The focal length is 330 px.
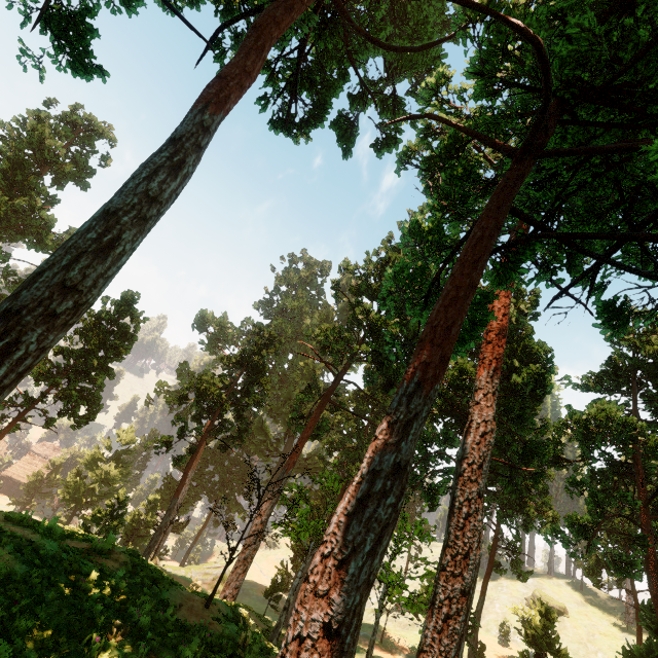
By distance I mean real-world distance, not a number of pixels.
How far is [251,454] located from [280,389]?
12.6m

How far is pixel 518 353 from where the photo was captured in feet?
92.7

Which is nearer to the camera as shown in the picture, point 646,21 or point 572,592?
point 646,21

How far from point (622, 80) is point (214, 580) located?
50142mm

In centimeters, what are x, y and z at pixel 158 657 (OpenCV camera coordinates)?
(-377, 728, 729)

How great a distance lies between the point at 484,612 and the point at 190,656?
77980 millimetres

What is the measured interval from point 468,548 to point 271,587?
1074 inches

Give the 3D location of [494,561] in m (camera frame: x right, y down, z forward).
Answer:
(17.81, 25.13, 35.50)

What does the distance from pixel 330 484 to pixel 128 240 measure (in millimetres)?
26044

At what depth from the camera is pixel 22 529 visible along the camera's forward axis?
8211 millimetres

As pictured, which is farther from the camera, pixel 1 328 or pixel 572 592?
pixel 572 592

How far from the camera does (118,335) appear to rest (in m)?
31.8

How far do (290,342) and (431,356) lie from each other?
5829cm

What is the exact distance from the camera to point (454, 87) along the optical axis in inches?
324

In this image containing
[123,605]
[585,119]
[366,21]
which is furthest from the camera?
[366,21]

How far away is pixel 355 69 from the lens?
55.8 ft

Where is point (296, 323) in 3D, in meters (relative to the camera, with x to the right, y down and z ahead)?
(-6.50, -1.14, 66.06)

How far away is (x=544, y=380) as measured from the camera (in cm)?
2534

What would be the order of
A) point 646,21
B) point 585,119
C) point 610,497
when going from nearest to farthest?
point 646,21 < point 585,119 < point 610,497

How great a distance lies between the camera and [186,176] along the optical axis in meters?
7.77

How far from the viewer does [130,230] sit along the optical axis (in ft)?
22.1

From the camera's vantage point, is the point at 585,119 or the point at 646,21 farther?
the point at 585,119

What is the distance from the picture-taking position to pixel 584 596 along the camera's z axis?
68438mm
